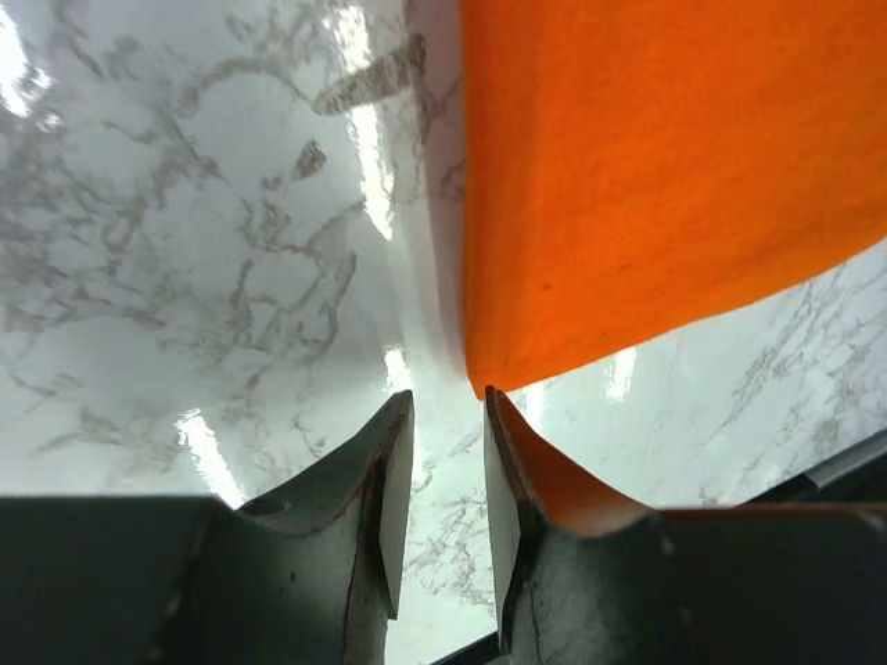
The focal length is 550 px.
1. Tell me which way, left or right, the TCP should go for the orange cloth at (679, 155). Return JSON.
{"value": "right"}
2. Robot self-check: advance 0.096 m in gripper direction; still short of the orange cloth at (679, 155)? Return JSON.
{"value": false}
